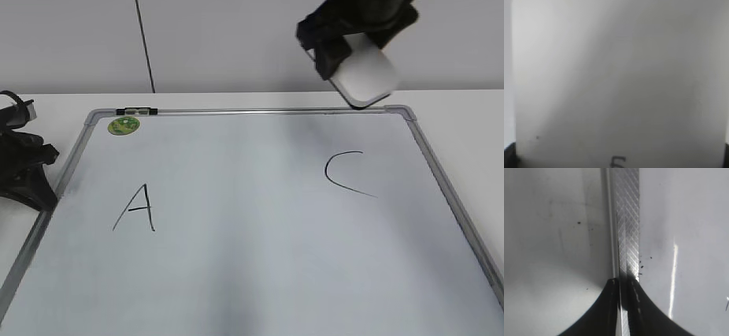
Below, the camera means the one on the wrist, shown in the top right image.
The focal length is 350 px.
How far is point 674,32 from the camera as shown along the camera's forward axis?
9.4 centimetres

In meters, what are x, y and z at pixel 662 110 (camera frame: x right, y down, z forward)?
(0.013, 0.008, 0.098)

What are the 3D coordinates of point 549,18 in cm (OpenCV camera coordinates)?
(-1.8, -1.8, 9.5)

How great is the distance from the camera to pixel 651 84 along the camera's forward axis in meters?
0.097

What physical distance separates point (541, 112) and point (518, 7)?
0.030 m

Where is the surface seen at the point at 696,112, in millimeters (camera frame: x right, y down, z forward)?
(23, 8, 98)

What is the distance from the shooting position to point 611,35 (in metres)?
0.095

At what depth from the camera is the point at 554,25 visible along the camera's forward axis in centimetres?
9.5

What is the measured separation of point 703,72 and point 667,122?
0.057ft

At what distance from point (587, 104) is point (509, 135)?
24.5 centimetres

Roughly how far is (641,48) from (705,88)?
2.1 centimetres

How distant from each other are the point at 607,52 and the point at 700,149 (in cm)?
3.9

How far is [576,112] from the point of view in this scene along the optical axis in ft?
0.325

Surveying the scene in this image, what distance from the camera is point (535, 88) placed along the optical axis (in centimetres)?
9.9

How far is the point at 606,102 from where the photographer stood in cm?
9.8

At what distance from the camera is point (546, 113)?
10.0cm

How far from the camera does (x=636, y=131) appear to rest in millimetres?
100

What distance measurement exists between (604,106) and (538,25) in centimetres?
2.9
